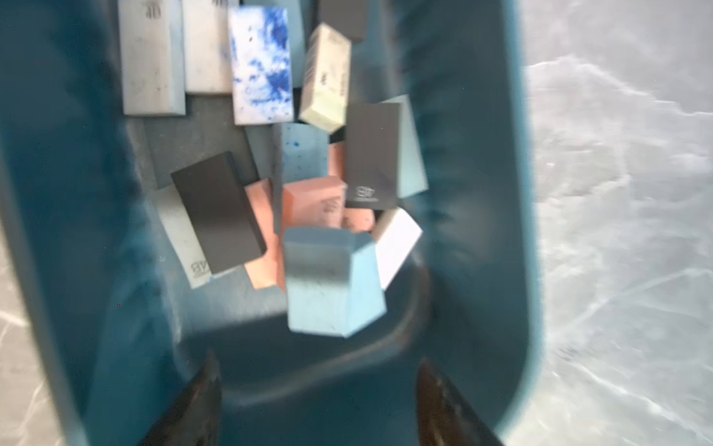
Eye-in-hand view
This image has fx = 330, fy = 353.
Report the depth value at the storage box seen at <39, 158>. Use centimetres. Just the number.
8.5
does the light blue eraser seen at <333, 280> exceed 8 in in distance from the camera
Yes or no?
No
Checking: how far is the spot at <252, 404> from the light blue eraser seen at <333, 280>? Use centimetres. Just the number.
8.8
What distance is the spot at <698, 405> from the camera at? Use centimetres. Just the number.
30.2
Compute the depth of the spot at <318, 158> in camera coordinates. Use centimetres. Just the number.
14.2
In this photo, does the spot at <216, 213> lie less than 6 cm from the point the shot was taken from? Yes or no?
No
